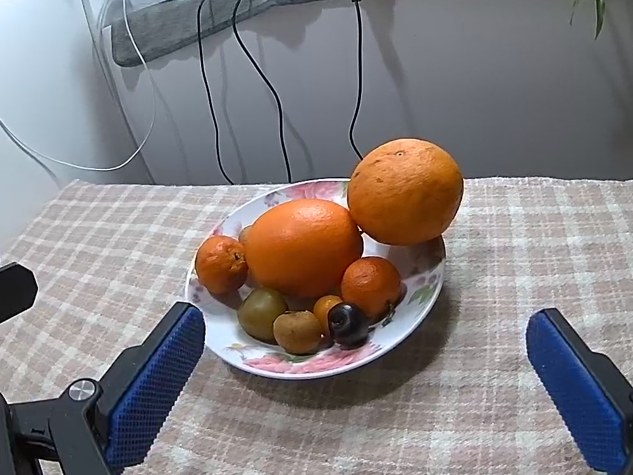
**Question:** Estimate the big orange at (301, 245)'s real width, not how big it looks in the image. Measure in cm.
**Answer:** Around 7.4 cm across.

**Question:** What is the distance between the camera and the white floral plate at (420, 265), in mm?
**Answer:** About 247 mm.

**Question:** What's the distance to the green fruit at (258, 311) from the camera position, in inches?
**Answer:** 8.6 in or so.

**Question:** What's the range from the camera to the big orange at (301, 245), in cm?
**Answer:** 22.7 cm, roughly.

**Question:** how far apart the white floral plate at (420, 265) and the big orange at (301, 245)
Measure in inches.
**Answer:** Straight line: 3.1 in.

